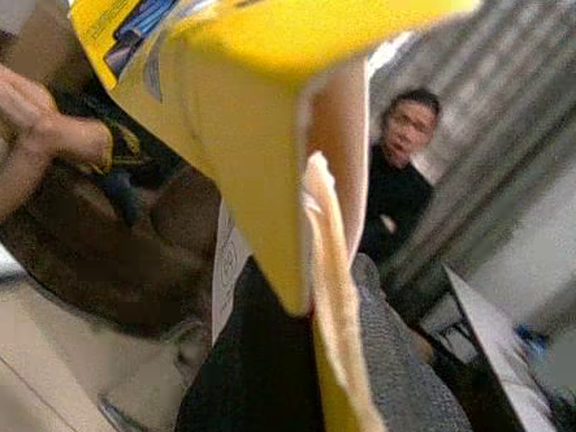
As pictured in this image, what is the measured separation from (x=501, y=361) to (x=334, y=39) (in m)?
1.17

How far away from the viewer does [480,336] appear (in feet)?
3.81

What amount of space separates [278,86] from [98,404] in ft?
4.38

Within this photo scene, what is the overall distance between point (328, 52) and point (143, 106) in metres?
0.08

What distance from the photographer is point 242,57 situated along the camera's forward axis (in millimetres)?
71

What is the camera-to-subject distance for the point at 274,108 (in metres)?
0.07

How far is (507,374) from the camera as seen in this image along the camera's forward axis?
1037 millimetres

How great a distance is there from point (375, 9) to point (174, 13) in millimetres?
69

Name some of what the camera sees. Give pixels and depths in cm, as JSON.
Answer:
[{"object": "yellow snack packet", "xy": [237, 72], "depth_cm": 7.3}]

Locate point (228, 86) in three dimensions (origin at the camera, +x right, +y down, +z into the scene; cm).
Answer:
(-0.9, -1.9, 7.7)

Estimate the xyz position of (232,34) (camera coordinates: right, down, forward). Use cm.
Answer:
(-0.8, -2.6, 7.7)

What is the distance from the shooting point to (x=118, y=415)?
4.097ft

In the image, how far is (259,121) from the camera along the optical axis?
0.07m

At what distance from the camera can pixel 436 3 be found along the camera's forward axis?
0.07 meters

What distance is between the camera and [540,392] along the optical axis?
108.9 centimetres
